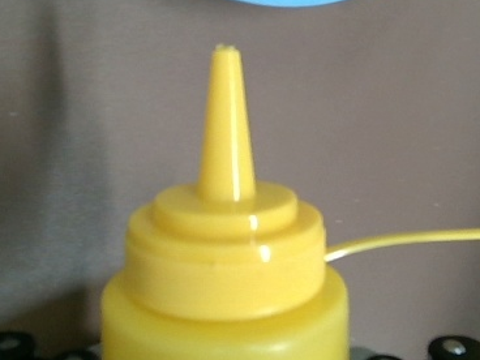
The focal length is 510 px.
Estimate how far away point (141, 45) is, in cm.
16.6
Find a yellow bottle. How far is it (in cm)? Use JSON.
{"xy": [226, 350], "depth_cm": 8.0}
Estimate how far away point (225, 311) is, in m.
0.084
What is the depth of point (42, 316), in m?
0.188
